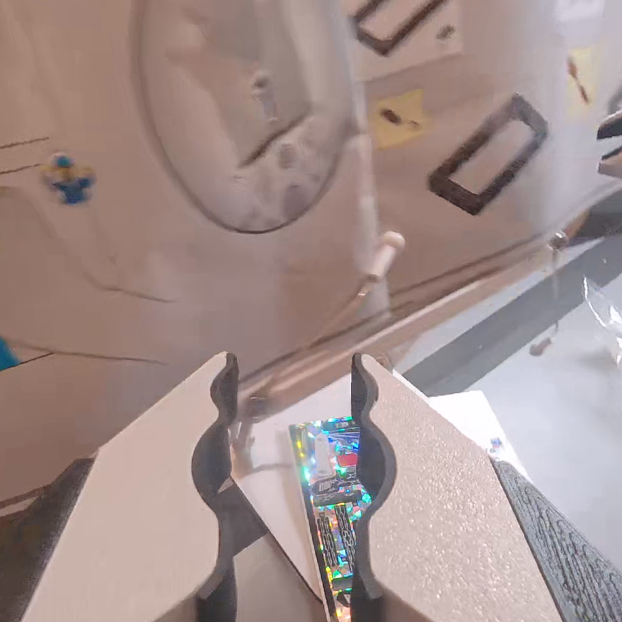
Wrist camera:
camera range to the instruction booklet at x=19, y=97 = 13.0 centimetres
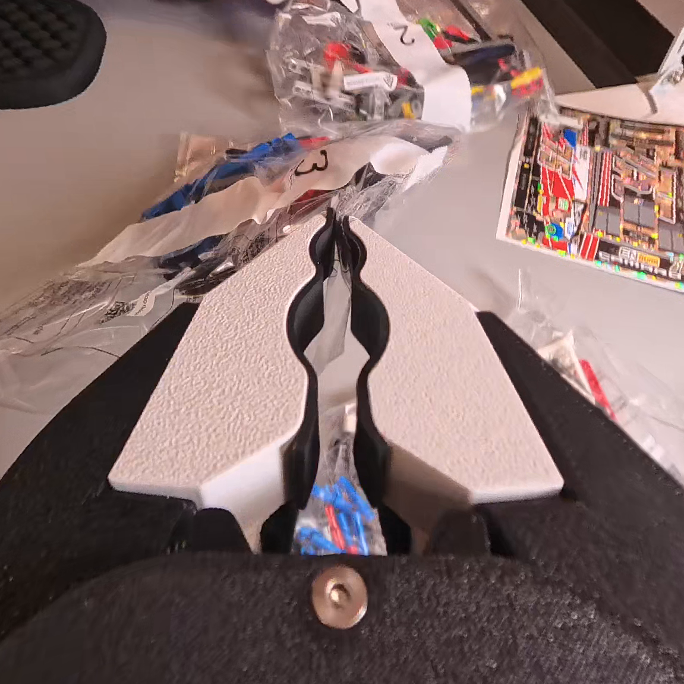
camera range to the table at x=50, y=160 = 32.4 centimetres
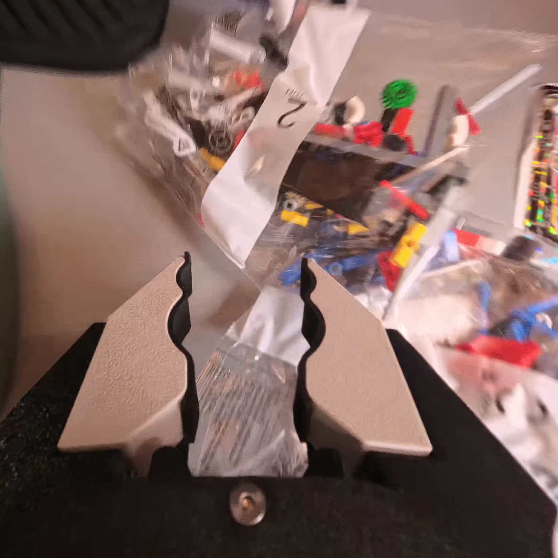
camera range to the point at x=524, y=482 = 5.9 centimetres
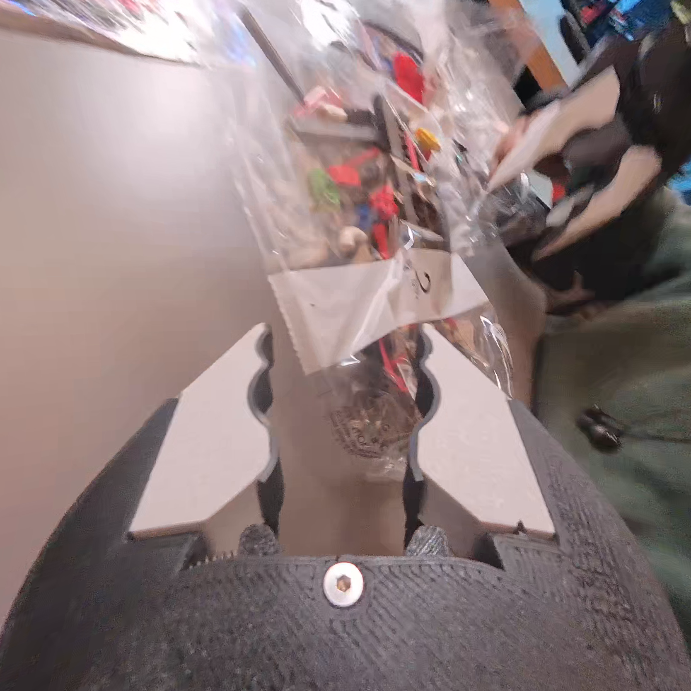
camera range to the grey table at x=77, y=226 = 14.1 centimetres
